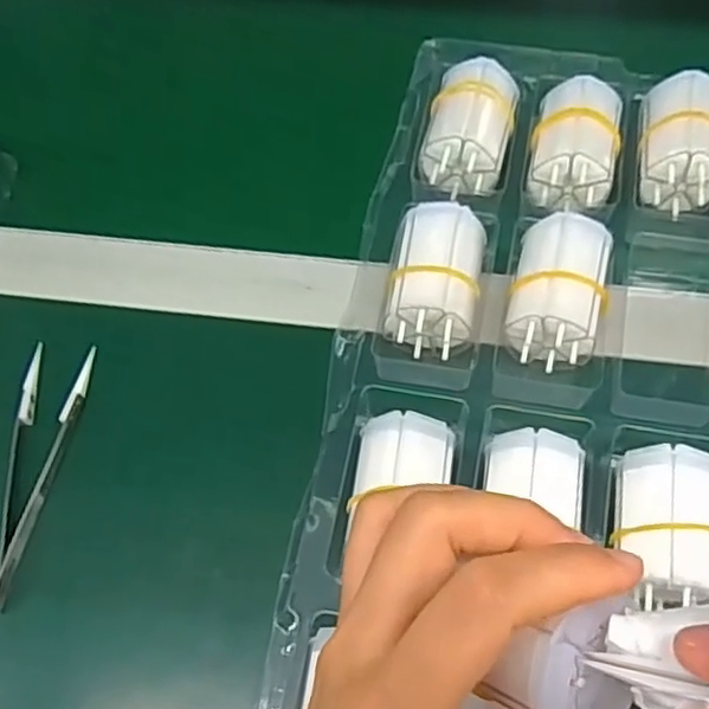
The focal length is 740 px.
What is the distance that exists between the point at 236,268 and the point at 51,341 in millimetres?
113

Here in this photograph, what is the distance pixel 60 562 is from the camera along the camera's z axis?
1.406 ft

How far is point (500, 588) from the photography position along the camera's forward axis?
15.2 cm

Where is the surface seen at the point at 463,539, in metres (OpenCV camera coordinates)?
(0.028, 0.048, 0.178)

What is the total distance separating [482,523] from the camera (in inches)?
7.09

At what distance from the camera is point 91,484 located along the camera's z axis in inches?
17.50

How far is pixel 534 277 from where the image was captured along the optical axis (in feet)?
1.078

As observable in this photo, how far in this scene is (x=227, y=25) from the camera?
1252mm

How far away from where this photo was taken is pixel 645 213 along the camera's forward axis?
0.381 m

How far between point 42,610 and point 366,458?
0.252 m

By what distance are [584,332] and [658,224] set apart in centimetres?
9.8

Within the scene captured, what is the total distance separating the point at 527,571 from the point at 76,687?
384mm

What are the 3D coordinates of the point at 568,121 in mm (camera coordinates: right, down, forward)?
(104, -103, 381)

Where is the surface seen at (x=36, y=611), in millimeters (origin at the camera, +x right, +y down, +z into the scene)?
(-185, 155, 414)

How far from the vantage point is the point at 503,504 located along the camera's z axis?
7.21 inches

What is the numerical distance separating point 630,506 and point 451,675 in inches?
6.04

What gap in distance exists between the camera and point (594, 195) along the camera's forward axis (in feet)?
1.217
